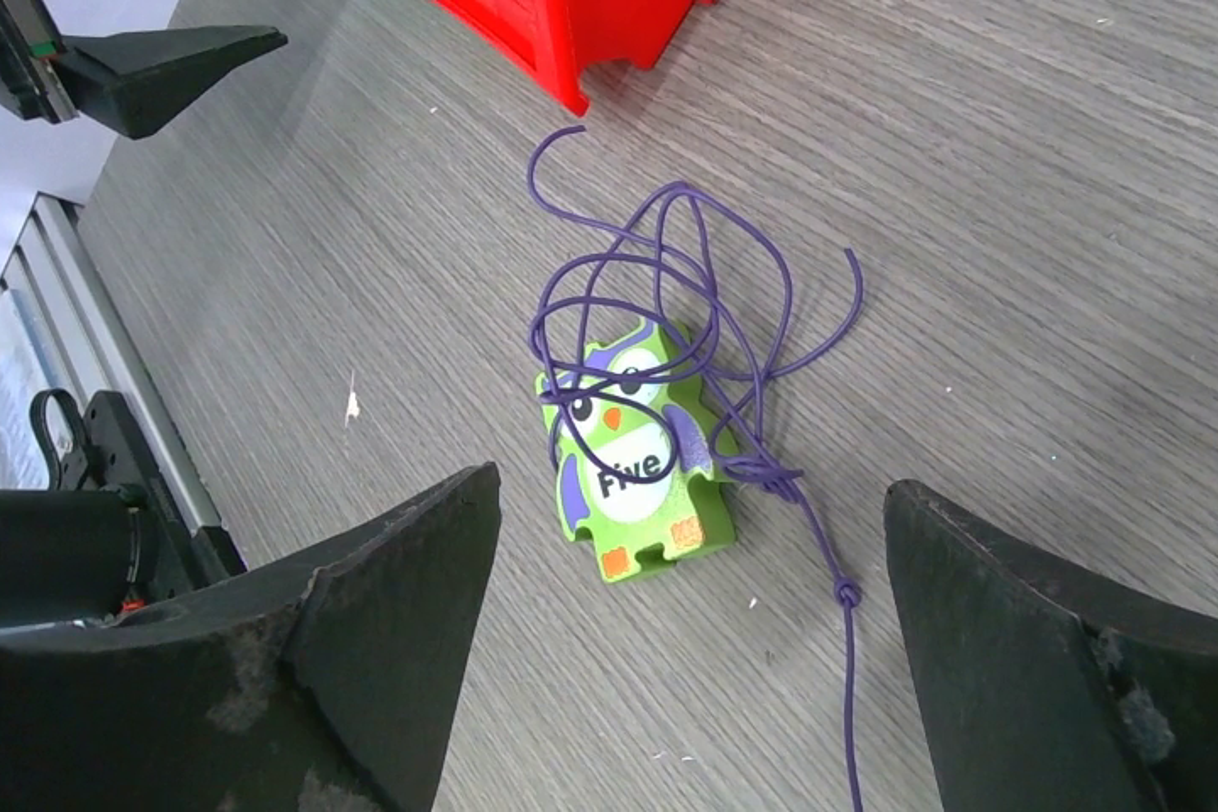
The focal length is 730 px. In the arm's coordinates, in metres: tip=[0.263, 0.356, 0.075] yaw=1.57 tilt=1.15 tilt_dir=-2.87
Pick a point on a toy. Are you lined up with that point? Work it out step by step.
Toy: pixel (652, 523)
Spot straight below the gripper: (797, 506)
Offset right in the image ≈ -0.036 m
Offset up in the image ≈ -0.005 m
Image right, in the arm's axes = (cos(yaw), sin(yaw)) = (cos(1.57), sin(1.57)) = (0.001, 1.000)
Image up, in the arm's axes = (-sin(yaw), cos(yaw)) = (-1.000, 0.001)
Move = offset right × image right + offset up × image up = -0.036 × (0.001, 1.000) + (-0.005) × (-1.000, 0.001) = (0.005, -0.036) m
Target = tip + move = (0.263, 0.356) + (0.005, -0.036) = (0.268, 0.320) m
Distance to move = √(0.005² + (-0.036)²) = 0.036 m
Lined up (within 0.02 m)? 0.036 ≥ 0.02, so no
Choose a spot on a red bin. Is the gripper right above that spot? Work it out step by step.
Red bin: pixel (557, 34)
Spot straight below the gripper: (797, 506)
Offset right in the image ≈ -0.050 m
Offset up in the image ≈ 0.131 m
Image right, in the arm's axes = (cos(yaw), sin(yaw)) = (cos(1.57), sin(1.57)) = (0.001, 1.000)
Image up, in the arm's axes = (-sin(yaw), cos(yaw)) = (-1.000, 0.001)
Move = offset right × image right + offset up × image up = -0.050 × (0.001, 1.000) + 0.131 × (-1.000, 0.001) = (-0.131, -0.050) m
Target = tip + move = (0.263, 0.356) + (-0.131, -0.050) = (0.132, 0.306) m
Distance to move = √((-0.131)² + (-0.050)²) = 0.140 m
Lined up (within 0.02 m)? 0.140 ≥ 0.02, so no
